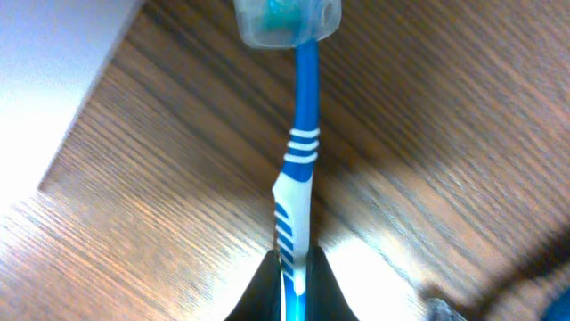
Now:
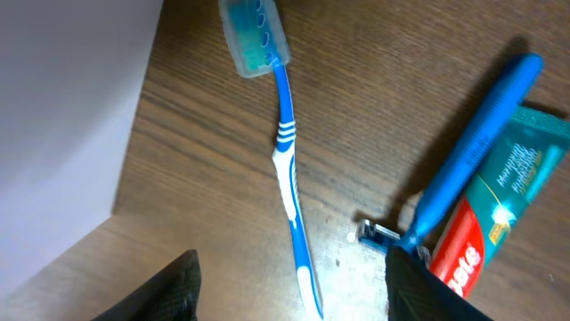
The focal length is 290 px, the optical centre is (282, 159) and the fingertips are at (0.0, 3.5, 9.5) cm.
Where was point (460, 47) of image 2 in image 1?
out of view
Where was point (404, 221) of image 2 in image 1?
[502, 319]
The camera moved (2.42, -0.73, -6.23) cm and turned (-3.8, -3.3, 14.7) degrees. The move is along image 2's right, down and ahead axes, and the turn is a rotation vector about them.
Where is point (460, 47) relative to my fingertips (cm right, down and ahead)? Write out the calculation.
Match in image 1: out of view, so can't triangulate
Depth ≈ 13.2 cm
Right of the camera = (x - centre x) × depth / focal length = (460 - 282) × 13.2 / 290 = 8.1 cm
Down from the camera = (y - centre y) × depth / focal length = (47 - 159) × 13.2 / 290 = -5.1 cm
From the fingertips = (right, down, depth) - fingertips = (8.1, -5.1, 13.2) - (0.0, 3.5, 9.5) = (8.1, -8.6, 3.7) cm
Between the fingers? no
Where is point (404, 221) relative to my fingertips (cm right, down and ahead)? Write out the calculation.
Match in image 1: (502, 319)
Lens distortion: small
With the camera's turn undone = (502, 319) rotated by (3.8, 3.3, -14.7) degrees = (555, 239)
Shift in x = 555 - 404 = 151 px
Pixels from centre = 555 - 282 = 273 px
Depth = (focal length × move right - pixels from centre × move ahead) / shift = (290 × 2.42 - 273 × (-6.23)) / 151 = (701.8 - (-1700.79)) / 151 = 2402.59 / 151 = 15.9 cm
Right of the camera = (x - centre x) × depth / focal length = (404 - 282) × 15.9 / 290 = 6.7 cm
Down from the camera = (y - centre y) × depth / focal length = (221 - 159) × 15.9 / 290 = 3.4 cm
From the fingertips = (right, down, depth) - fingertips = (6.7, 3.4, 15.9) - (0.0, 3.5, 9.5) = (6.7, -0.1, 6.4) cm
Between the fingers? no
